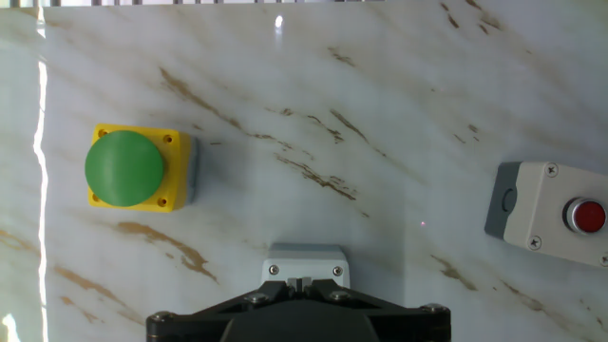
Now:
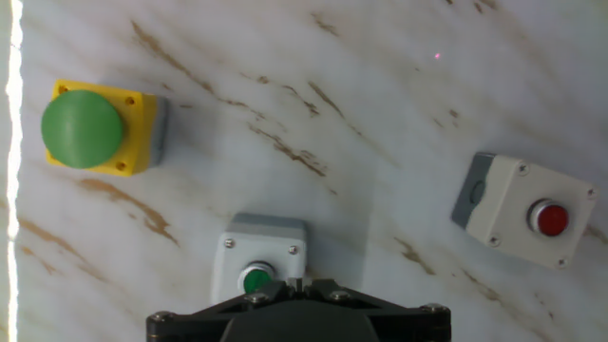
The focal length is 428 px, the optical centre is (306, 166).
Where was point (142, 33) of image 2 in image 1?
[171, 78]
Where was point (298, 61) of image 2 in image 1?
[320, 91]
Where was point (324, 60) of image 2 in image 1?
[344, 88]
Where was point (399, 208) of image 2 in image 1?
[432, 225]
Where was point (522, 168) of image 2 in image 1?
[550, 170]
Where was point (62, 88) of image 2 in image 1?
[101, 132]
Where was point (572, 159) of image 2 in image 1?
[594, 161]
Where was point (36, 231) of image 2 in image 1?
[75, 279]
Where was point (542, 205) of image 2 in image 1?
[577, 203]
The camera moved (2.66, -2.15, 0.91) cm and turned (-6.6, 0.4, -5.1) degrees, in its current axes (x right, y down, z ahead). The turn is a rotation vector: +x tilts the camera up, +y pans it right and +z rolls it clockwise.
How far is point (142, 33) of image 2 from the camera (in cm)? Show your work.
Same point in image 1: (171, 78)
Lens distortion: small
Without the rotation = (171, 78) rotated by (6.6, -0.4, 5.1) degrees = (174, 13)
Shift in x = 174 - 142 = 32 px
Pixels from centre = 174 - 306 = -132 px
Depth = (focal length · move right - pixels from centre · move ahead) / shift = (428 · 2.66 - (-132) · 0.91) / 32 = (1138.48 - (-120.12)) / 32 = 1258.6 / 32 = 39.3 cm
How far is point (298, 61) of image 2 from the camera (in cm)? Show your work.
Same point in image 1: (320, 91)
Lens distortion: small
Without the rotation = (320, 91) rotated by (6.6, -0.4, 5.1) degrees = (326, 40)
Shift in x = 326 - 298 = 28 px
Pixels from centre = 326 - 306 = 20 px
Depth = (focal length · move right - pixels from centre · move ahead) / shift = (428 · 2.66 - 20 · 0.91) / 28 = (1138.48 - 18.2) / 28 = 1120.28 / 28 = 40.0 cm
